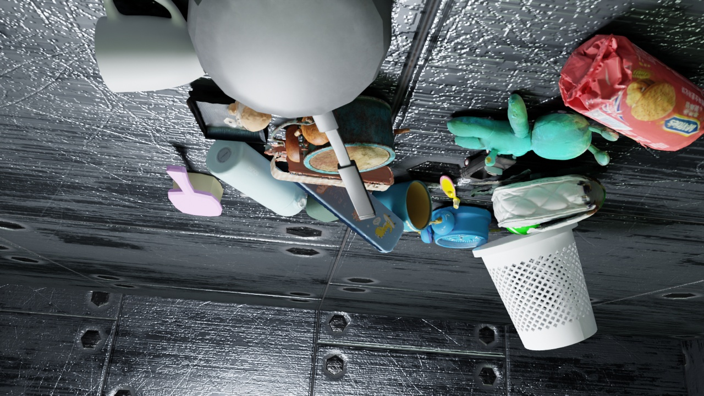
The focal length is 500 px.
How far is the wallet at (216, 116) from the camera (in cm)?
65.4
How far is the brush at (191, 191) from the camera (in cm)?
88.7
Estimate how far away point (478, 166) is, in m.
0.71
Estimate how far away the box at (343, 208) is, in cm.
77.1
